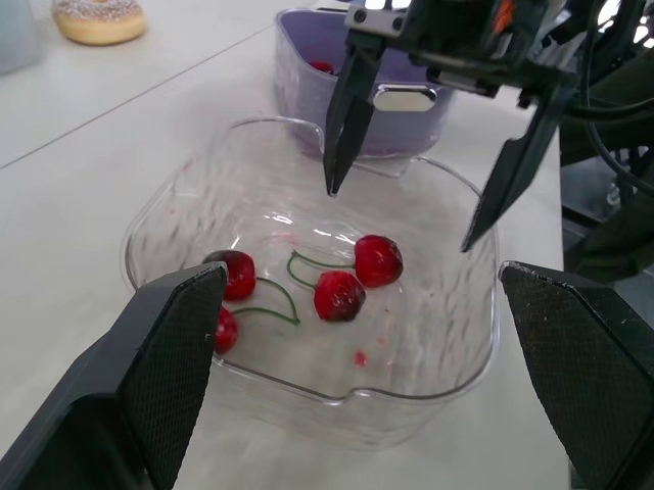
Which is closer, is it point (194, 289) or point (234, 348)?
point (194, 289)

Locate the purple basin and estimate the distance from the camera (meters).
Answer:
[301,72], 0.293 meters

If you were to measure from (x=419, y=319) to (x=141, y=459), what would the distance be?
20.2cm

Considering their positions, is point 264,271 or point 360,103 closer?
point 360,103

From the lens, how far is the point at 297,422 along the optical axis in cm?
18.9

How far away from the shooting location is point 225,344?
0.653 ft

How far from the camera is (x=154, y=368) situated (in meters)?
0.064

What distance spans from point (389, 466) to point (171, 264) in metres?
0.160

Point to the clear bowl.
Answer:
(429, 347)

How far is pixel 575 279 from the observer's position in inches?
3.20

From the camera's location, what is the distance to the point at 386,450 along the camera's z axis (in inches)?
7.39

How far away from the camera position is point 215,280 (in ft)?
0.301

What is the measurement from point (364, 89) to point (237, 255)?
112mm

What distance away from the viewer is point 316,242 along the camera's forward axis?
10.72 inches

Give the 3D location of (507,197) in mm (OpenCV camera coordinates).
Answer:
(70, -18, 157)

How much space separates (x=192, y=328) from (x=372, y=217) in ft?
0.759

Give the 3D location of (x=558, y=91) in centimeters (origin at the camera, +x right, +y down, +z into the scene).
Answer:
(8.8, -5.8, 15.2)

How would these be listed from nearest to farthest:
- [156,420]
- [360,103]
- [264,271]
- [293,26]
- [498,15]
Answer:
[156,420]
[498,15]
[360,103]
[264,271]
[293,26]

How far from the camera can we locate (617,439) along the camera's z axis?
0.063 m
